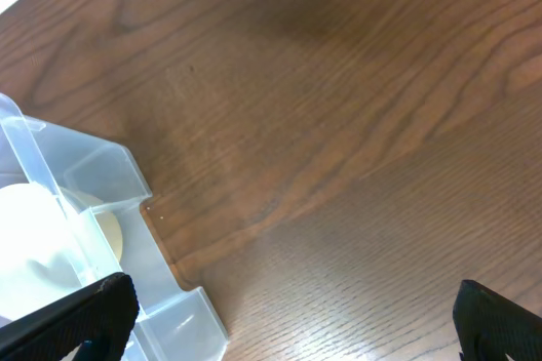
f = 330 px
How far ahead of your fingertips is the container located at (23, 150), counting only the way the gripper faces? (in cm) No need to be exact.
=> The container located at (23, 150) is 13 cm ahead.
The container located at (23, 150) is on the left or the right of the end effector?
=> Should be left.
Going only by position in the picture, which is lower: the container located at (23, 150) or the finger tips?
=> The finger tips are lower in the picture.
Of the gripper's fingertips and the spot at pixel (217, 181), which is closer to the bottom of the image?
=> The gripper's fingertips are nearer the bottom of the image than the spot at pixel (217, 181).
